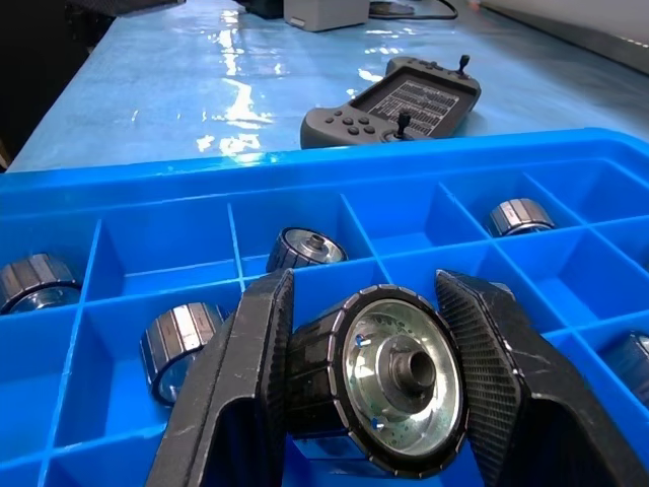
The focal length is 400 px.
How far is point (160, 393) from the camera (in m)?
0.123
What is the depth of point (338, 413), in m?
0.070
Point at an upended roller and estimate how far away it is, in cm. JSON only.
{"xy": [377, 410], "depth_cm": 7.4}
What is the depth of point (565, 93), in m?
0.439
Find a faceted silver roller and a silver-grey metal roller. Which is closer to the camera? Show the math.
Faceted silver roller: pixel (521, 215), depth ≈ 19.1 cm
Silver-grey metal roller: pixel (300, 248), depth ≈ 16.1 cm
Comparison: 16.1 < 19.1
Closer to the camera: silver-grey metal roller
